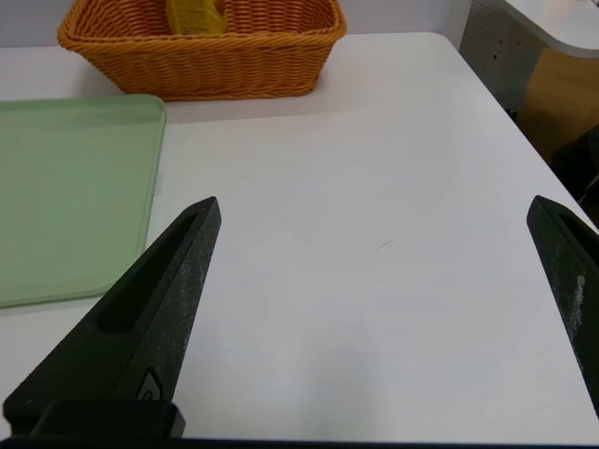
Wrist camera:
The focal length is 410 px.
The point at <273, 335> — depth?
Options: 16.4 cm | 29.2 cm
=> 29.2 cm
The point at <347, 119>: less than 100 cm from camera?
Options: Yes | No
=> Yes
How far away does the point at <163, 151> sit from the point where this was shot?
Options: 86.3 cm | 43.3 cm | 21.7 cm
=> 43.3 cm
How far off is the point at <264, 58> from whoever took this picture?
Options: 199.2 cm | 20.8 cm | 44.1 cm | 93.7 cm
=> 44.1 cm
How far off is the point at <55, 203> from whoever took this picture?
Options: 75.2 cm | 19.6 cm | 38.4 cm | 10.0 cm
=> 38.4 cm
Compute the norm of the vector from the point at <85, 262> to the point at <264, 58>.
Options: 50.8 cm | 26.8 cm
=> 26.8 cm
